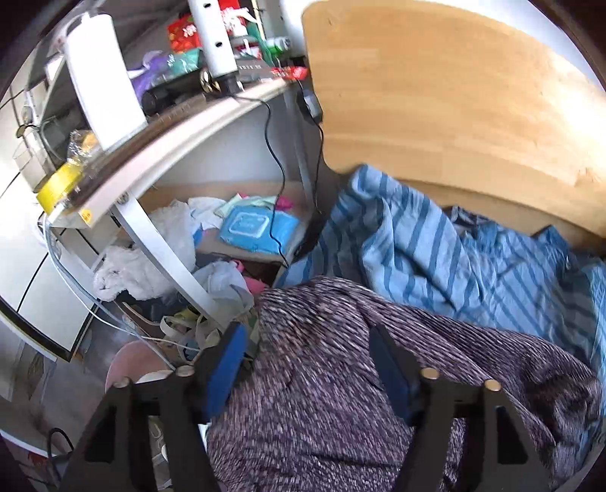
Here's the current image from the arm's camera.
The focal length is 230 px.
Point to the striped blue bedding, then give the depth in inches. (416, 242), 13 inches
